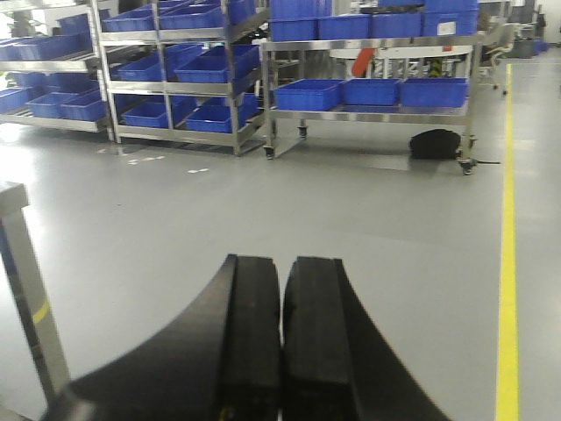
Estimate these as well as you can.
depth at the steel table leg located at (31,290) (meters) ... 0.7
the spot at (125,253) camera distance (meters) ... 2.0
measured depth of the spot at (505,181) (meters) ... 2.6
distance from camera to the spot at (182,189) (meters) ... 2.8
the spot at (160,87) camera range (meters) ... 3.5
